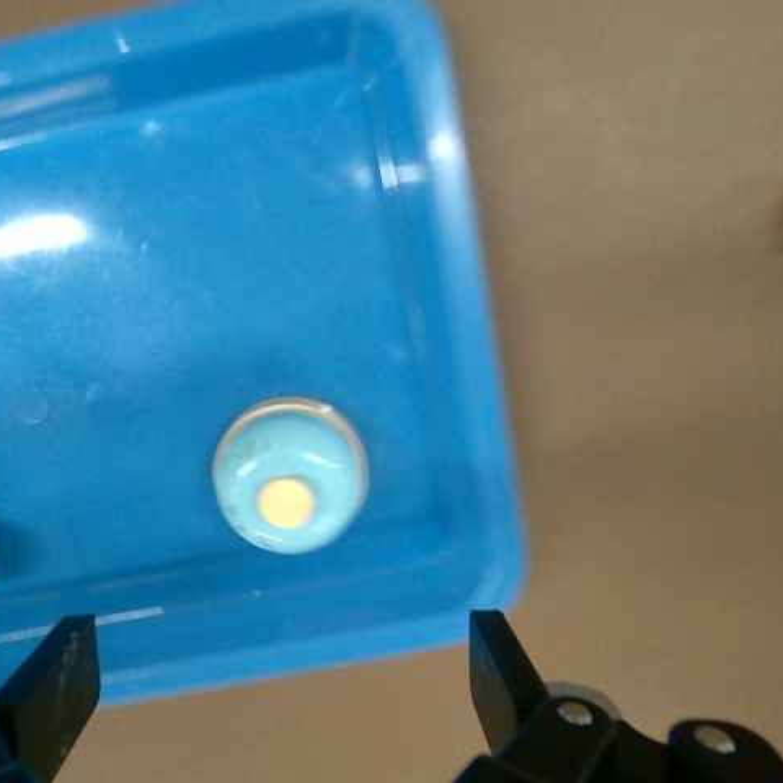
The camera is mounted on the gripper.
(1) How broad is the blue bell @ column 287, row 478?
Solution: Close to 0.062 m.
